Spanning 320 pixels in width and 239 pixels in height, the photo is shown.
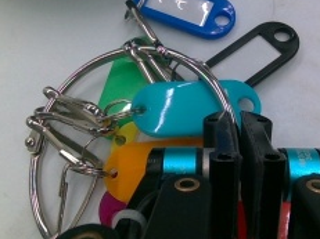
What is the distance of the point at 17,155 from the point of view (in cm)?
13.8

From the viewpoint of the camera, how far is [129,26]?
0.474 feet

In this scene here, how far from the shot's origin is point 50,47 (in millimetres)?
150

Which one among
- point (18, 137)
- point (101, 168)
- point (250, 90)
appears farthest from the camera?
point (18, 137)

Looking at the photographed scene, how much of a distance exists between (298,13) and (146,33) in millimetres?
69

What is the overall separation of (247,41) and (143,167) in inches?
2.92

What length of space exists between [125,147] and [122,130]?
11 mm

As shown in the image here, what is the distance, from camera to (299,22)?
12.7cm

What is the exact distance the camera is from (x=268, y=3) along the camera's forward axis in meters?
0.13

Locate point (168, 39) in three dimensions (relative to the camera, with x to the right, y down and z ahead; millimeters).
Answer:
(4, -37, 139)

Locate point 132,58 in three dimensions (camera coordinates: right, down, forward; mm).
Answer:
(-11, -25, 128)

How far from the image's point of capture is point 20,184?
5.28 inches

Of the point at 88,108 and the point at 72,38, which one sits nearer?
the point at 88,108

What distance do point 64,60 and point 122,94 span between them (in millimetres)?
38

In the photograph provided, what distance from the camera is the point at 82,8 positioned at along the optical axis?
15.3cm

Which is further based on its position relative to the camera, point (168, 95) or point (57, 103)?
point (57, 103)

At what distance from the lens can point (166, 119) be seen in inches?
4.00
